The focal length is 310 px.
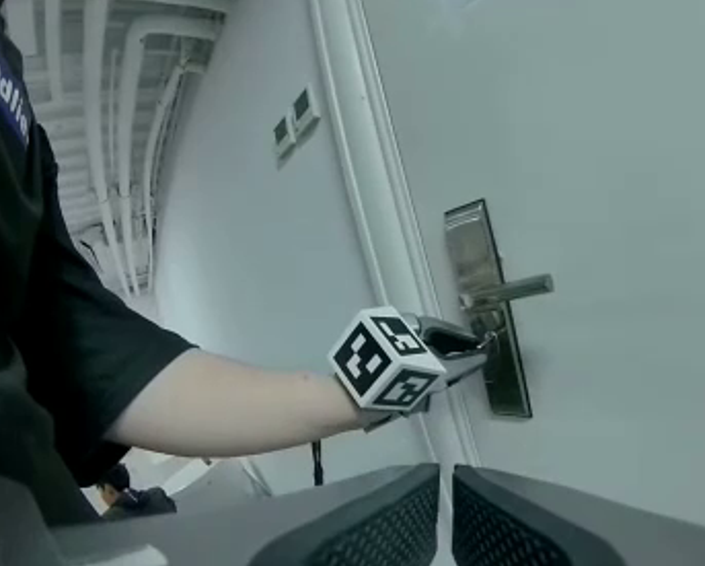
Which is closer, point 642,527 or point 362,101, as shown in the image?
point 642,527

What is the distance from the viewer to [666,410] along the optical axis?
0.747 feet

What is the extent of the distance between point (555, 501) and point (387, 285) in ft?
1.666

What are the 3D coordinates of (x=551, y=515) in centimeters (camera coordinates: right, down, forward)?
(4.6, 5.9, 5.4)

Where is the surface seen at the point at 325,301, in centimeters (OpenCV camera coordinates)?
(-6.5, 4.4, 77.1)

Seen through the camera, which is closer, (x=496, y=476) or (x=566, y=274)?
(x=496, y=476)

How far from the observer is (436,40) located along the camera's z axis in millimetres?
412

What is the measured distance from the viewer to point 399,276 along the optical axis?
0.541 meters

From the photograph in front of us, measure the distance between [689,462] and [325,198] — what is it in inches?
31.24

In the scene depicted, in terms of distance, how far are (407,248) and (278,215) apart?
19.14 inches

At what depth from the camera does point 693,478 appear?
0.191 metres

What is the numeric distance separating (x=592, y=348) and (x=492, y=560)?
1.179 feet

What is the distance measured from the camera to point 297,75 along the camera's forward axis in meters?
0.717

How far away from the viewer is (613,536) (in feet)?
0.128

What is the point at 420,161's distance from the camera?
1.574ft

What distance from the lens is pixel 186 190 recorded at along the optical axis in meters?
1.803

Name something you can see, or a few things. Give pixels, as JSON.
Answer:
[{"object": "bare forearm", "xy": [225, 406]}]

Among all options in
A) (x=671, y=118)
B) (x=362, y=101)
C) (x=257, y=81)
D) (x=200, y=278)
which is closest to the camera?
(x=671, y=118)
